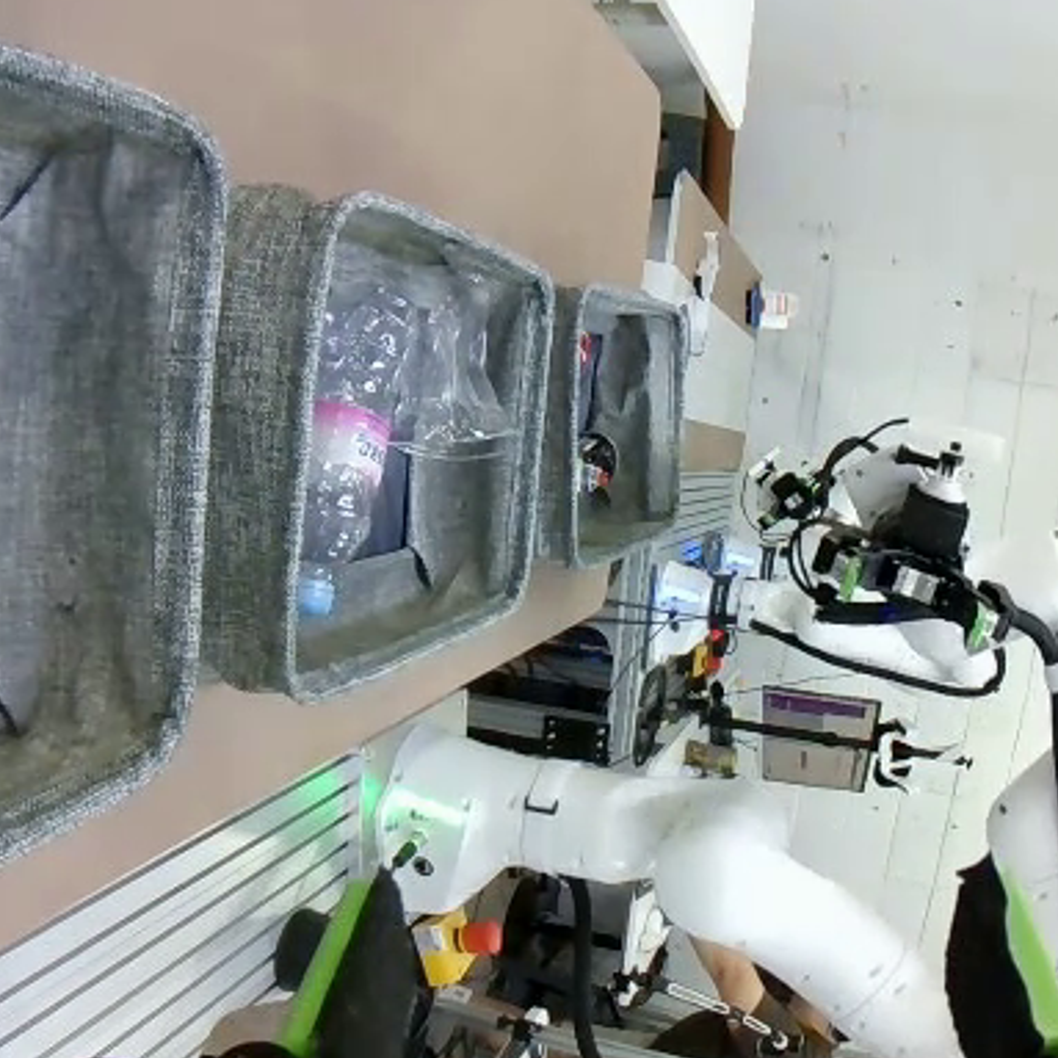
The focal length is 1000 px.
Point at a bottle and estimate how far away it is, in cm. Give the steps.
Position in the image: (366, 343)
Opposite edges: (327, 614), (373, 291)
Span in pixels = √((373 − 327)² + (614 − 291)²) = 326 px
Physical span ≈ 16.7 cm
Depth = focal length × physical span ÷ span in pixels = 1000 × 16.7 ÷ 326 = 51.2 cm
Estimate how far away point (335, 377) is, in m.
0.478
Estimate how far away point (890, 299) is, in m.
3.374
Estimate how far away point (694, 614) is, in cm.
223.3
